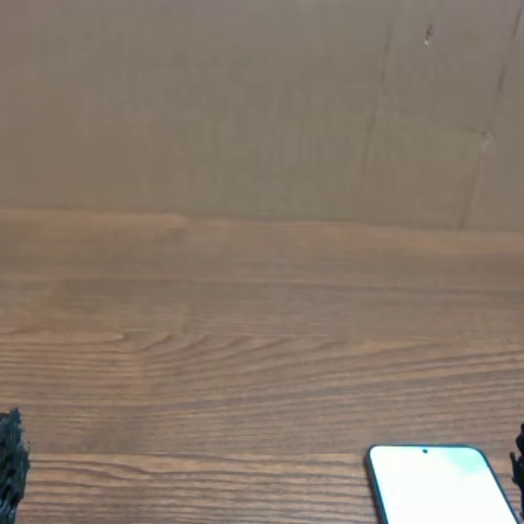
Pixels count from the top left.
Which one, up or down in the camera frame, makes the tool point straight at the phone? -> Nudge it down.
How far is the phone beyond where the jaws currently end, along the gripper axis, in inches? -> 4.9 in or so.
Side of the phone with respect to the end effector: left or right? -> Looks like right.
